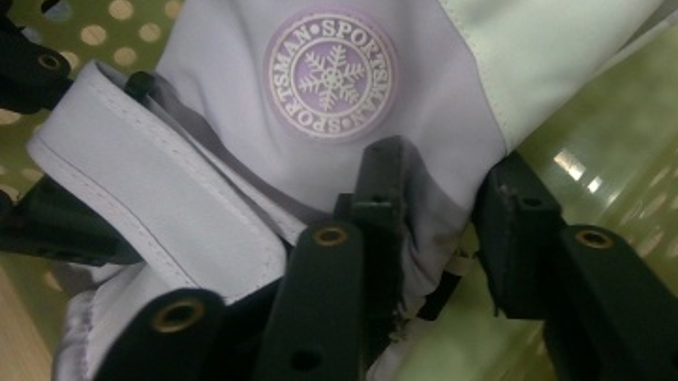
**Question:** How wide do my fingers need to spread to hold the round snowflake badge, in mm?
**Answer:** 27 mm.

**Question:** From where this photo was taken, how far away is the round snowflake badge, in mm?
**Answer:** 86 mm.

